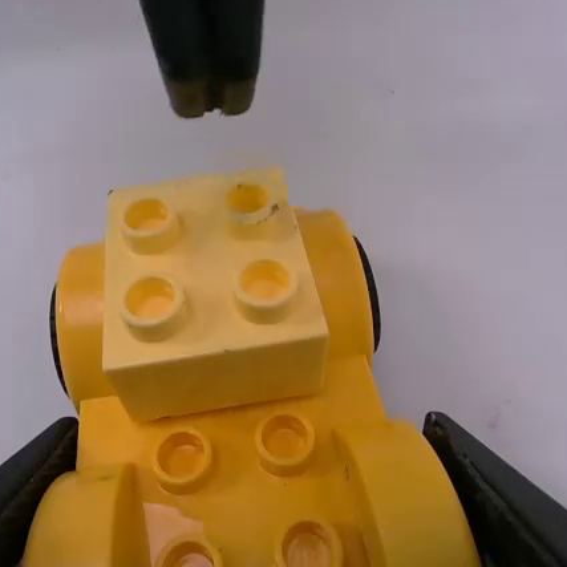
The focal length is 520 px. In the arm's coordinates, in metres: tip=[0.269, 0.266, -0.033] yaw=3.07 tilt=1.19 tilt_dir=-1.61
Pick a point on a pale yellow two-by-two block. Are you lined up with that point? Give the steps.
Pale yellow two-by-two block: pixel (213, 303)
Spot straight below the gripper: (251, 445)
Error right in the image ≈ -0.004 m
Error up in the image ≈ 0.010 m
Image right, in the arm's axes = (cos(yaw), sin(yaw)) = (cos(3.07), sin(3.07)) = (-0.997, 0.072)
Image up, in the arm's axes = (-sin(yaw), cos(yaw)) = (-0.072, -0.997)
Move = error right × image right + error up × image up = -0.004 × (-0.997, 0.072) + 0.010 × (-0.072, -0.997) = (0.003, -0.010) m
New position = tip + move = (0.269, 0.266) + (0.003, -0.010) = (0.272, 0.256) m
Distance to move = √(0.003² + (-0.010)²) = 0.010 m
Lined up (within 0.02 m)? 0.010 < 0.02, so yes
